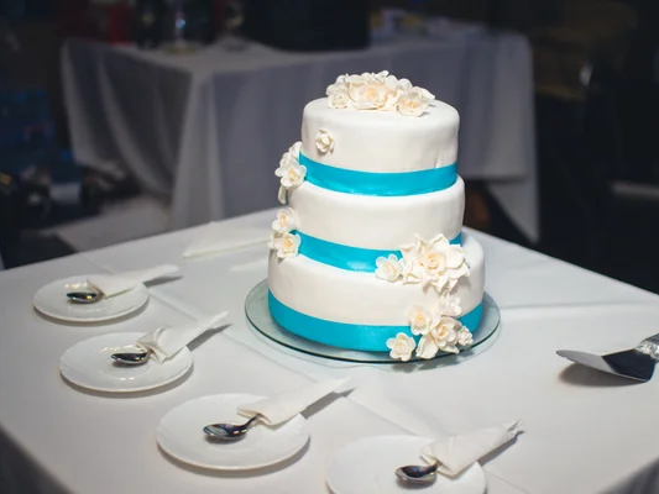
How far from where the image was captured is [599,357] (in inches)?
45.7

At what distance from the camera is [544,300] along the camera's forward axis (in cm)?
139

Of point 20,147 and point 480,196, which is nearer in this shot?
point 20,147

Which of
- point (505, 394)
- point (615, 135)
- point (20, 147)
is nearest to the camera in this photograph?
point (505, 394)

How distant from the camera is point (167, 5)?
317 centimetres

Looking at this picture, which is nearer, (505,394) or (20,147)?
(505,394)

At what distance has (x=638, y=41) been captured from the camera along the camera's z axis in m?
4.50

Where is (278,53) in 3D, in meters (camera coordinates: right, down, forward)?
(-0.18, -0.67, 3.05)

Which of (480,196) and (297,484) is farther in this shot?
(480,196)

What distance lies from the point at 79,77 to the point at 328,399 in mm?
2531

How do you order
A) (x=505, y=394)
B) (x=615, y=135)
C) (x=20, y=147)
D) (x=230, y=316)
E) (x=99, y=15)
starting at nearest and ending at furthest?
1. (x=505, y=394)
2. (x=230, y=316)
3. (x=20, y=147)
4. (x=99, y=15)
5. (x=615, y=135)

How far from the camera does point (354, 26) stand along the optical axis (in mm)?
3119

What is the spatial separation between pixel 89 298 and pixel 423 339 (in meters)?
0.50

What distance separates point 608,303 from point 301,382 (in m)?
0.56

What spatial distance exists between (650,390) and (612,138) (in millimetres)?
3191

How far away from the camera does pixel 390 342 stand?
1149 mm

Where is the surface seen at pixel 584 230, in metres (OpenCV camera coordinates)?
(1.15, -0.08, 3.97)

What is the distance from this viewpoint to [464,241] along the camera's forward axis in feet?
4.35

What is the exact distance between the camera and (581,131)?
4.18 m

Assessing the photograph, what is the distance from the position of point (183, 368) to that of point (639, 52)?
3979 millimetres

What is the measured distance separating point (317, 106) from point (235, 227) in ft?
1.47

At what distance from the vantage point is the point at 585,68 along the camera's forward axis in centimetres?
430

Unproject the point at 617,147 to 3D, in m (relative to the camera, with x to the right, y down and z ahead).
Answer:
(1.34, -0.46, 4.10)
